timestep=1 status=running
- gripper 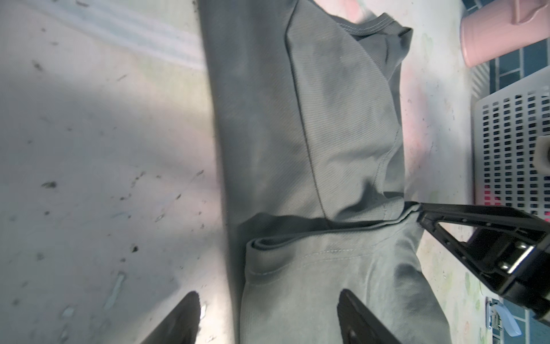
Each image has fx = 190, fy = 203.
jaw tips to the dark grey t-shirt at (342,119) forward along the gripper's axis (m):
0.09
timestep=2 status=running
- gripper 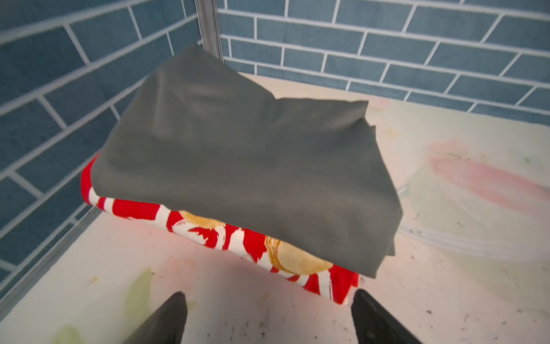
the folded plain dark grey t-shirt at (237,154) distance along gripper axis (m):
0.09
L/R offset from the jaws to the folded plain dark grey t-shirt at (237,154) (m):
left by 0.02
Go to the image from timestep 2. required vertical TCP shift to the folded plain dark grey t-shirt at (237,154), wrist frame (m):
up by 0.04
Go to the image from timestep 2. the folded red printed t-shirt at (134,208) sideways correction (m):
left by 0.11
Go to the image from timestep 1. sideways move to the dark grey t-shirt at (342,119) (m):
right by 0.06
